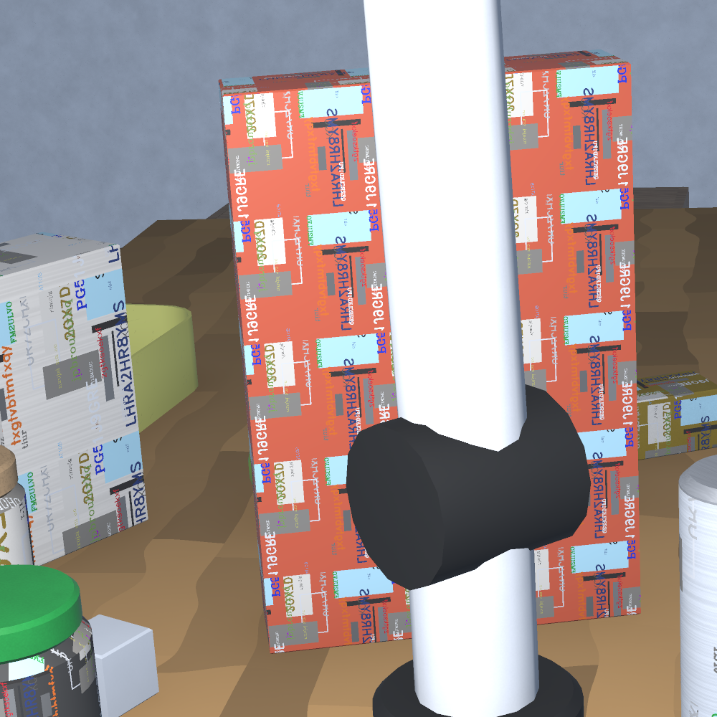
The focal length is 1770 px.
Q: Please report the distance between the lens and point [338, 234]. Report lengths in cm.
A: The camera is 82.0 cm from point [338, 234].
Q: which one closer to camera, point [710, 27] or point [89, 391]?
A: Point [89, 391] is closer.
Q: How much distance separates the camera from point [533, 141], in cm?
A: About 81.8 cm from the camera.
